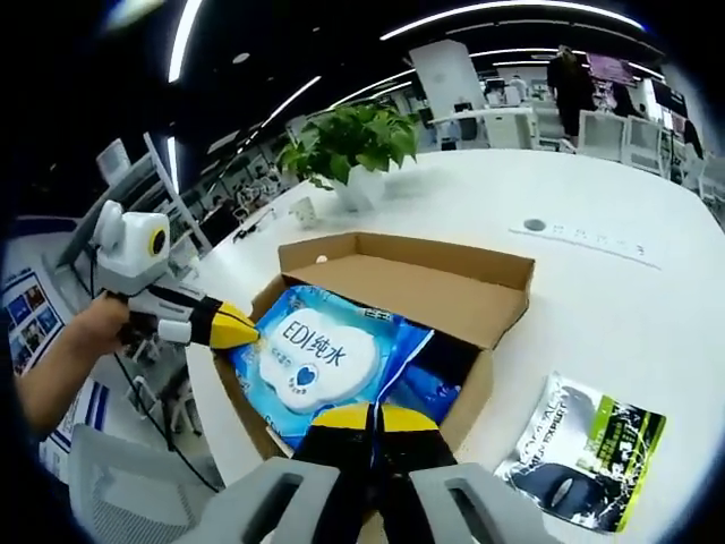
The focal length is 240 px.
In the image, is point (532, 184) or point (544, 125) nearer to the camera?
point (532, 184)

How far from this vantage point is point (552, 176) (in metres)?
0.440

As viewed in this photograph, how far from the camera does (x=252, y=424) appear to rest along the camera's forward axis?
0.170 metres

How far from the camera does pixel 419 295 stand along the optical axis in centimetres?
23.1

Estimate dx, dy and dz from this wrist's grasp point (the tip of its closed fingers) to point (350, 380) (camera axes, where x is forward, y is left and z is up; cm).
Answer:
(0.6, 2.5, 0.3)

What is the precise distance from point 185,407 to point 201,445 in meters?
0.351

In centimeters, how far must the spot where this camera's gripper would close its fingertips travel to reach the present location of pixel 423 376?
6.6

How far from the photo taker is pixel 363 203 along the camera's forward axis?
63.0 centimetres

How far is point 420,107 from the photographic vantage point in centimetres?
426.3

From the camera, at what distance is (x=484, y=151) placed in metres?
0.745

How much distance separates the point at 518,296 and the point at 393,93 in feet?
20.863

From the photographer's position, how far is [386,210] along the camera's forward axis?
1.911ft

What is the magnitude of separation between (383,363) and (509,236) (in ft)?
1.065

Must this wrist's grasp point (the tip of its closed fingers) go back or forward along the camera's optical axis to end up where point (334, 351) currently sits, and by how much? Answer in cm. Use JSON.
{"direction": "forward", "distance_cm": 2.5}

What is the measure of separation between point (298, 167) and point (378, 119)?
23.8 centimetres

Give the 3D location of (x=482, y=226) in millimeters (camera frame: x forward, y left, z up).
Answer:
(386, -194, 116)

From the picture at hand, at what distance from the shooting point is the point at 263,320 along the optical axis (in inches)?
8.44

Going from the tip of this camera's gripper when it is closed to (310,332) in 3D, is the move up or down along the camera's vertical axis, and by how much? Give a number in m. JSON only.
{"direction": "up", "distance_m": 0.024}

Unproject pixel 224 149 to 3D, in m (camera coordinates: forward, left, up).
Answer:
(4.412, 3.757, 3.607)

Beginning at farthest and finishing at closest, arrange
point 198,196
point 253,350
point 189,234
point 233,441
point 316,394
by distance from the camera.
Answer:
point 198,196 > point 189,234 > point 233,441 > point 253,350 > point 316,394

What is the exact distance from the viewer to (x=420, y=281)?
10.67 inches

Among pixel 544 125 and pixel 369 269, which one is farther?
pixel 544 125

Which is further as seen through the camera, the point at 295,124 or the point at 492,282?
the point at 295,124

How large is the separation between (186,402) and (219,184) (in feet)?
18.143

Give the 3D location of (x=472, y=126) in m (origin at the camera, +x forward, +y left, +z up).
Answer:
(3.414, -1.862, 3.083)

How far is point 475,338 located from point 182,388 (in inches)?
83.06

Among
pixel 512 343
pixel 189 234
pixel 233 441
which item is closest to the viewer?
pixel 512 343
